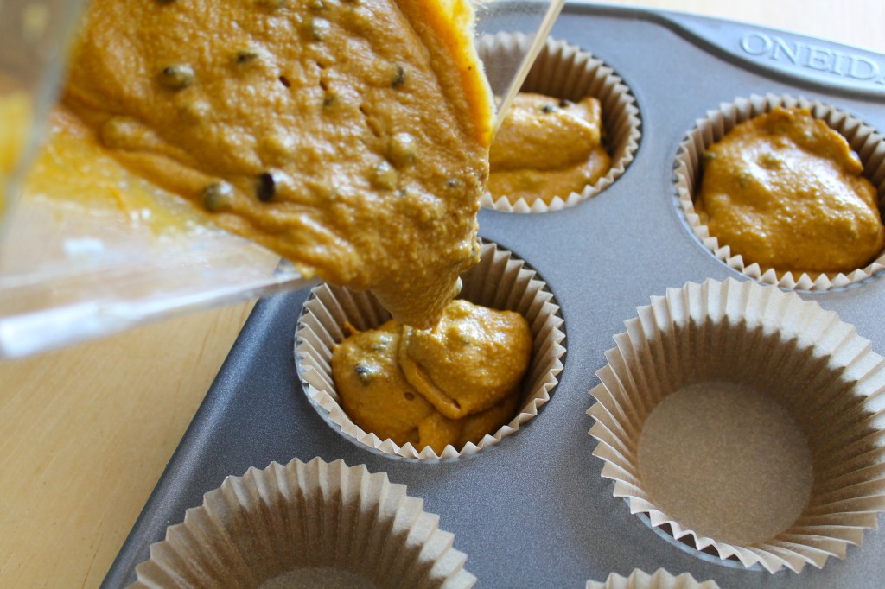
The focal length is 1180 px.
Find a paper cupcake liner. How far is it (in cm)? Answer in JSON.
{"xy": [480, 290], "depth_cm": 32.5}
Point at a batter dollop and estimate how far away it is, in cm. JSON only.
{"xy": [435, 376], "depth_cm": 29.7}
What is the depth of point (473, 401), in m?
0.295
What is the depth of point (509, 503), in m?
0.275
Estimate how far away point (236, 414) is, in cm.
28.8
